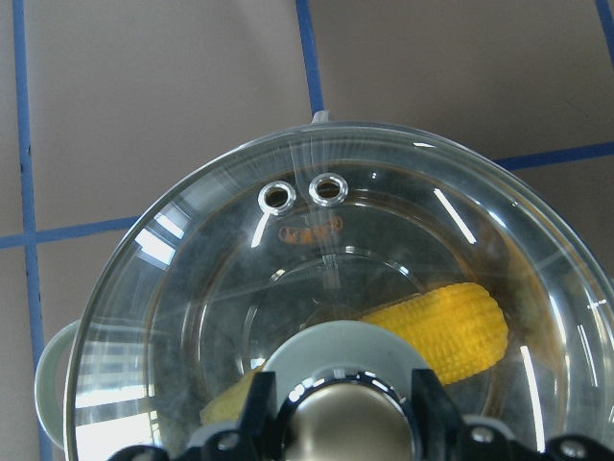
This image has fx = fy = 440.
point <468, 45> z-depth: 355 millimeters.
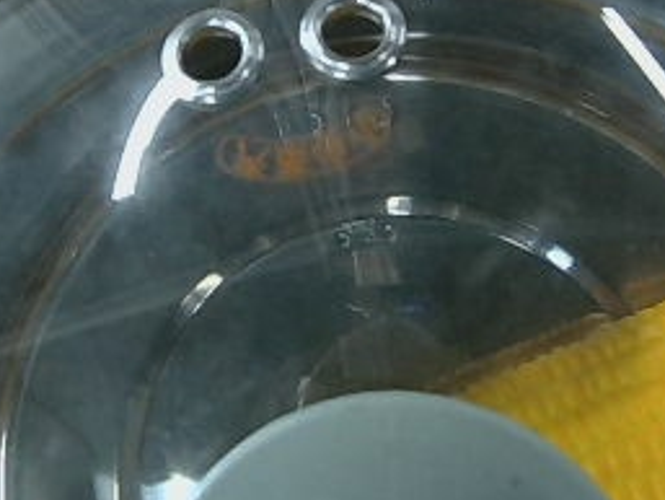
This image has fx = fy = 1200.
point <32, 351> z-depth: 245 millimeters.
